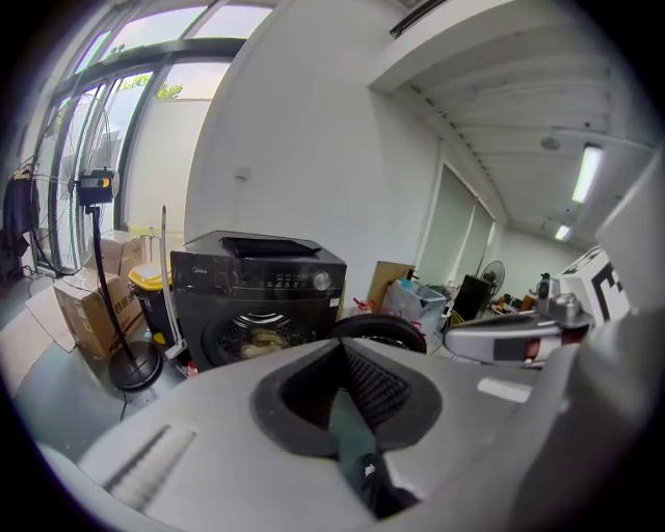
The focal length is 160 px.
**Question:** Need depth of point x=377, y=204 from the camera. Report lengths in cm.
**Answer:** 138

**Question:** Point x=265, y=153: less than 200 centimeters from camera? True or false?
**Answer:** True.

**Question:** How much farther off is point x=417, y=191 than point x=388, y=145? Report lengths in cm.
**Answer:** 31

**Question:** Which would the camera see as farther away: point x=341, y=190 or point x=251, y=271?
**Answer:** point x=341, y=190

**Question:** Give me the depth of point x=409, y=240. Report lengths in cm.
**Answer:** 172

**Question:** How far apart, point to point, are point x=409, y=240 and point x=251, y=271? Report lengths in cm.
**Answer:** 174

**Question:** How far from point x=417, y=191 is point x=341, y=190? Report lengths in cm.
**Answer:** 96

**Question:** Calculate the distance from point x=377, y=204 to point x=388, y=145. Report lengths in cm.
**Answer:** 59

